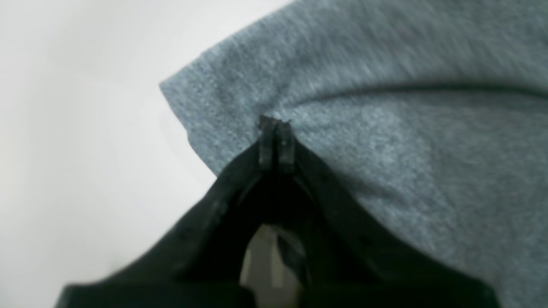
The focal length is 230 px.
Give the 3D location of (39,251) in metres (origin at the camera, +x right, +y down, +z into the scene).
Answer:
(-0.139, 0.055, 0.132)

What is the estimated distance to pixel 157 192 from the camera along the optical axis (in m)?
0.119

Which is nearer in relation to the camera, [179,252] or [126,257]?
[179,252]

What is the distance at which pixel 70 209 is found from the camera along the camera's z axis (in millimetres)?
127

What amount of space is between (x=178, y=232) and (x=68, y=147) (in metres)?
0.110

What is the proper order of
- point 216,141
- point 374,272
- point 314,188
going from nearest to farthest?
point 374,272 < point 314,188 < point 216,141

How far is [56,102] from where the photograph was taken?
12.4cm

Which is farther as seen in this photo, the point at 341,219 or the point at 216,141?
the point at 216,141

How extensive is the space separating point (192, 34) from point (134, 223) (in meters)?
0.100

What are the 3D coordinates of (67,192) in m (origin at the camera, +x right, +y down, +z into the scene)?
(-0.116, 0.020, 0.126)

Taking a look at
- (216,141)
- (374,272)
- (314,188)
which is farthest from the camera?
(216,141)

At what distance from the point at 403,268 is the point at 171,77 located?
4.71 inches

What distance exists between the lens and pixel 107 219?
4.89 inches

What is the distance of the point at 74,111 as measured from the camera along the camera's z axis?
0.123m

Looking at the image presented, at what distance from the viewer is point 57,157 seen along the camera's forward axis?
4.96 inches

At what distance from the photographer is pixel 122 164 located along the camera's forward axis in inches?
4.76

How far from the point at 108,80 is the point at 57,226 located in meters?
0.087

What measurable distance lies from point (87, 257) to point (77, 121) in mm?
75

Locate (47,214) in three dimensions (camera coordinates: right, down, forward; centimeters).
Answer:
(-13.1, 3.3, 12.9)

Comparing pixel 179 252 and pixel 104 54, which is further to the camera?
pixel 104 54

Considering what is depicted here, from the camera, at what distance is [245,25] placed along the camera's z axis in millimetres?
108

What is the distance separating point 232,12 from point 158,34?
0.039 meters

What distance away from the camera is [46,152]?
12.7 centimetres
